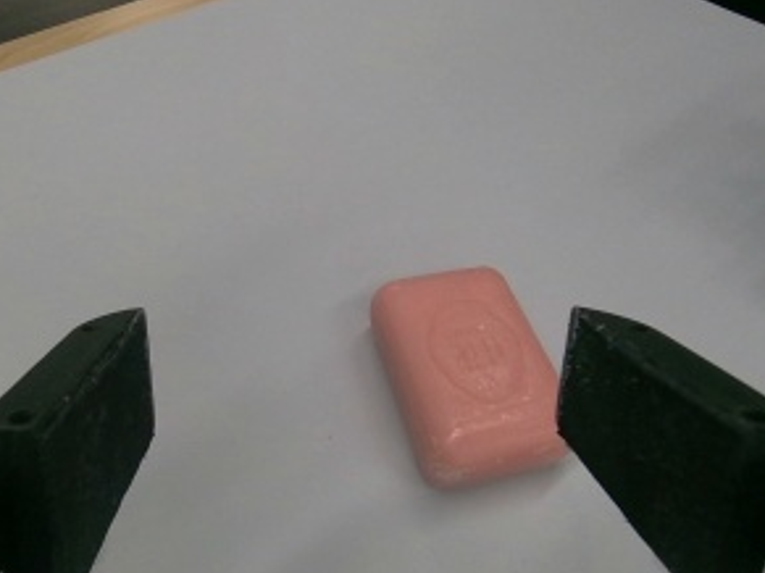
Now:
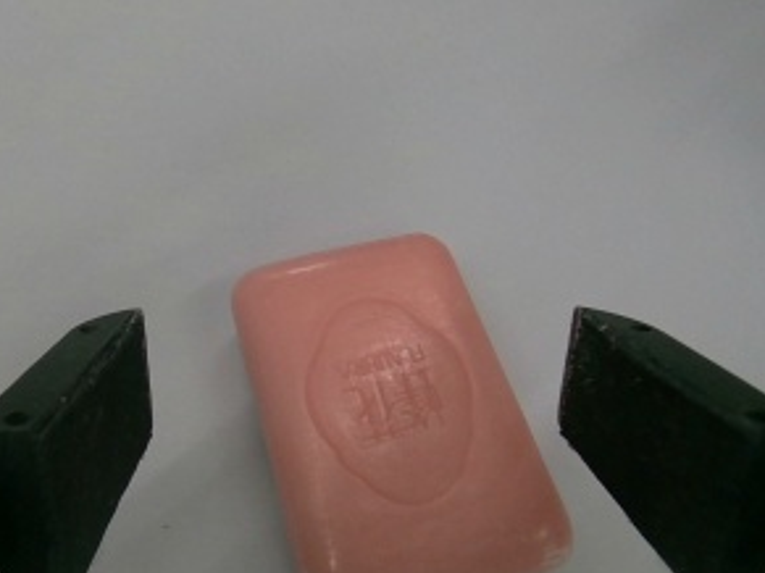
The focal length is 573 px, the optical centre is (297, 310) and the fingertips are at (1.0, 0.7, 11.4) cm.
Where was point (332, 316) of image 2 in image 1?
[439, 307]
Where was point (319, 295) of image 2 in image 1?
[431, 296]
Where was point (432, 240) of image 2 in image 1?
[495, 270]
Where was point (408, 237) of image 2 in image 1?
[480, 268]
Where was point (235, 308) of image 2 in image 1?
[374, 306]
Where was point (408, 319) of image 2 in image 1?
[485, 311]
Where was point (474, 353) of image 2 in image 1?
[523, 330]
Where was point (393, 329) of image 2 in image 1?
[476, 316]
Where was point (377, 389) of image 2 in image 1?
[468, 345]
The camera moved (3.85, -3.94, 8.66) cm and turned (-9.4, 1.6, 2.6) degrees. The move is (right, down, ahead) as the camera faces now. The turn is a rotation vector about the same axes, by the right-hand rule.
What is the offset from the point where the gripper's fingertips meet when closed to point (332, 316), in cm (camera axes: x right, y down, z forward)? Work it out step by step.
In image 1: (439, 307)
Lens distortion: small
Corrected for the turn = (439, 307) rotated by (9.4, -1.6, -2.6) degrees = (422, 206)
Disparity in y = 206 - 316 = -110 px
Pixels from centre = 206 - 310 = -104 px
Depth = (focal length · move down - pixels from centre · move ahead) / disparity = (573 · (-3.94) - (-104) · 8.66) / (-110) = (-2257.62 - (-900.64)) / (-110) = -1356.98 / (-110) = 12.3 cm
Right of the camera = (x - centre x) · depth / focal length = (332 - 297) · 12.3 / 573 = 0.8 cm
Down from the camera = (y - centre y) · depth / focal length = (316 - 310) · 12.3 / 573 = 0.1 cm
From the fingertips = (right, down, depth) - fingertips = (0.8, 0.1, 12.3) - (1.0, 0.7, 11.4) = (-0.2, -0.6, 0.9) cm
Between the fingers? maybe
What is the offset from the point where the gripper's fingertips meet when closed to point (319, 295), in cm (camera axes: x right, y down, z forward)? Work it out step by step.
In image 1: (431, 296)
Lens distortion: small
Corrected for the turn = (431, 296) rotated by (9.4, -1.6, -2.6) degrees = (414, 195)
Disparity in y = 195 - 295 = -100 px
Pixels from centre = 195 - 310 = -115 px
Depth = (focal length · move down - pixels from centre · move ahead) / disparity = (573 · (-3.94) - (-115) · 8.66) / (-100) = (-2257.62 - (-995.9)) / (-100) = -1261.72 / (-100) = 12.6 cm
Right of the camera = (x - centre x) · depth / focal length = (319 - 297) · 12.6 / 573 = 0.5 cm
Down from the camera = (y - centre y) · depth / focal length = (295 - 310) · 12.6 / 573 = -0.3 cm
From the fingertips = (right, down, depth) - fingertips = (0.5, -0.3, 12.6) - (1.0, 0.7, 11.4) = (-0.5, -1.0, 1.2) cm
Between the fingers? no
